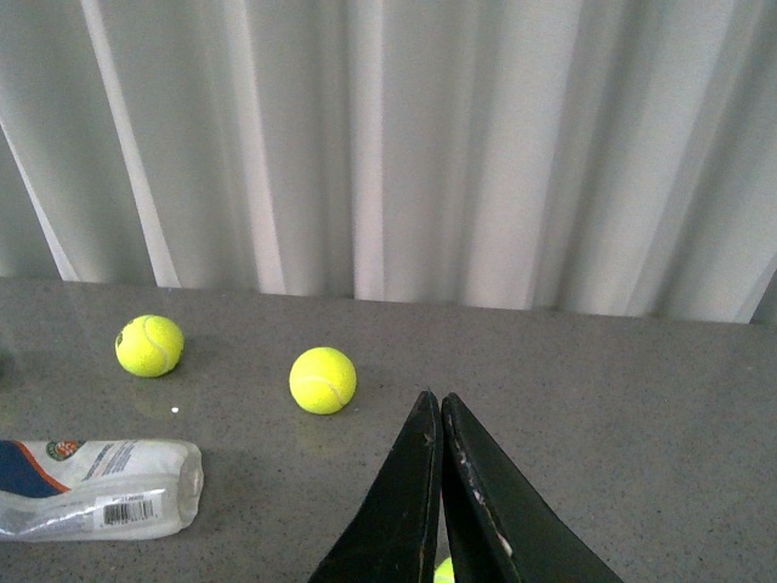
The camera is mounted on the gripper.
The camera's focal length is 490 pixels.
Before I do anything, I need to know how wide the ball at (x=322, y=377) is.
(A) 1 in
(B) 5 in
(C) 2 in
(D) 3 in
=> D
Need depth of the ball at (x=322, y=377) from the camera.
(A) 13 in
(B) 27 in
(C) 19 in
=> C
